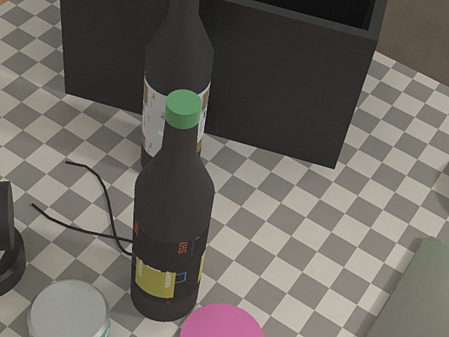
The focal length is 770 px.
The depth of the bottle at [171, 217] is 70.5cm.
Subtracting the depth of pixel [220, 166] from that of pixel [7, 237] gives -22.8cm.
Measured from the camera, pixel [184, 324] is 84.3cm away.
